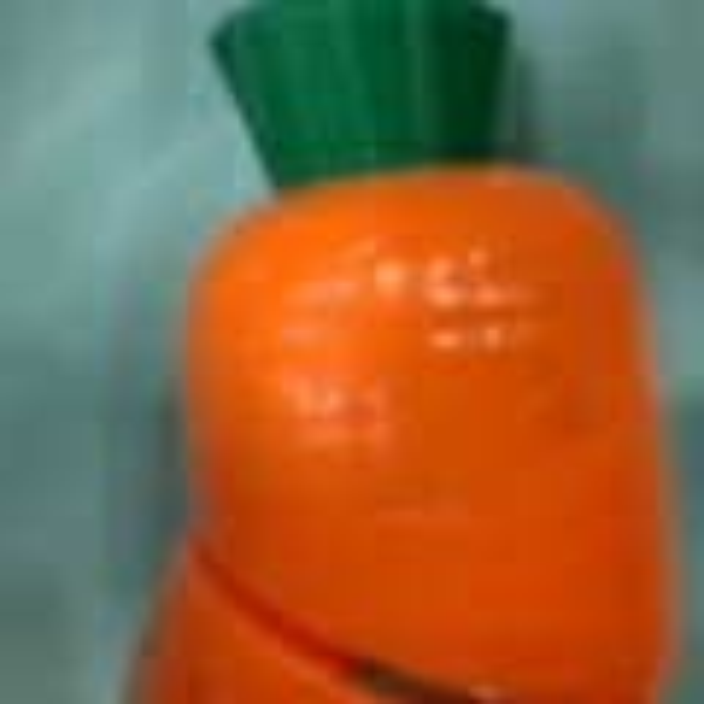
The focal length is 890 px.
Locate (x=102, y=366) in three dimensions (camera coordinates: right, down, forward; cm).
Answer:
(-2.8, -0.1, 9.0)

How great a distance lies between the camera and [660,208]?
82mm

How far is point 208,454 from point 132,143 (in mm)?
41

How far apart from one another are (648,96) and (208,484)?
0.05 meters

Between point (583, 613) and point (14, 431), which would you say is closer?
point (583, 613)

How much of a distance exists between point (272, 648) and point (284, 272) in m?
0.02

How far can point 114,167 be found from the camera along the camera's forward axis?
0.09 metres

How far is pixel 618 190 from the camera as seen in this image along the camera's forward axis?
3.21 inches

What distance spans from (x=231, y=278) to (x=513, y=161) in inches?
1.36

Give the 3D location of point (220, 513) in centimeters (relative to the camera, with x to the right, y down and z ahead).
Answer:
(-1.1, 0.9, 6.0)

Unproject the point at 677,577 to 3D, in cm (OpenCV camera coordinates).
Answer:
(3.0, 2.0, 9.2)

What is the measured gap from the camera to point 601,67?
0.08 metres

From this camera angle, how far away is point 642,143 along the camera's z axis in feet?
0.26

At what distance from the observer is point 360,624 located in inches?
2.13

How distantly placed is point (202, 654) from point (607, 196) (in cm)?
5.3

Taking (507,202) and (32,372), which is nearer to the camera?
(507,202)

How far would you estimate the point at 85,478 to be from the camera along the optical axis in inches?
3.54

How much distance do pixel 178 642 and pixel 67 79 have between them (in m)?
0.06

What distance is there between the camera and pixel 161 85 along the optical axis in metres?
0.09

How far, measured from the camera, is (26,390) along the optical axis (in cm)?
9.0
